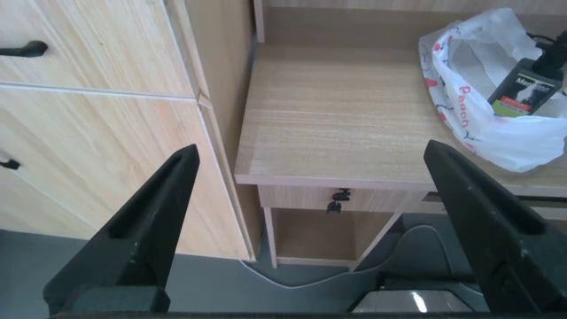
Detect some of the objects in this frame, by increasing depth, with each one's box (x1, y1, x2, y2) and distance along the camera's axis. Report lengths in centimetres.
- wooden cabinet: [0, 0, 195, 97], 32.0 cm
- black bottle: [488, 30, 567, 117], 43.4 cm
- wooden cabinet: [235, 0, 567, 269], 49.9 cm
- wooden cabinet: [0, 87, 247, 258], 51.6 cm
- white plastic bag: [419, 8, 567, 172], 57.9 cm

